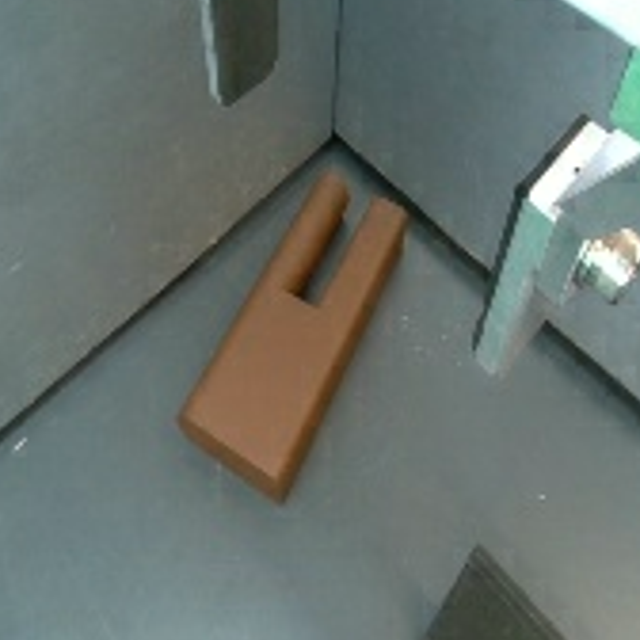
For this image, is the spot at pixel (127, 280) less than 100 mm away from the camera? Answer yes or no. No.
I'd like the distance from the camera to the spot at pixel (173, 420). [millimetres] Roughly 324 mm.
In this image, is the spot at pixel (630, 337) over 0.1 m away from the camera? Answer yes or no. Yes.
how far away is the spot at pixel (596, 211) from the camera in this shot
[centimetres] Roughly 10.1 cm.
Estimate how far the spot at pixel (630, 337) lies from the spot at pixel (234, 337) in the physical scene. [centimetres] Roughly 21.1 cm.
